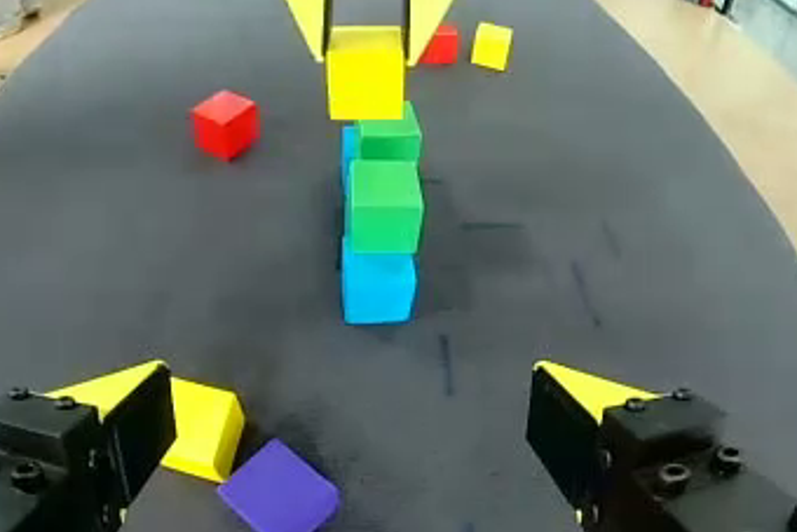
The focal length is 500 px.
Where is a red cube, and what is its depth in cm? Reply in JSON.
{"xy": [226, 120], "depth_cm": 29.0}
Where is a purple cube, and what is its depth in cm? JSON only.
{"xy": [284, 500], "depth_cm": 13.9}
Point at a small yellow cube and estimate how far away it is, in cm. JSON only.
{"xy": [209, 418], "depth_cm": 15.7}
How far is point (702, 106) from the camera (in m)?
1.999
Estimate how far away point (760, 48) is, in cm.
284.6
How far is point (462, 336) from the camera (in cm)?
22.4
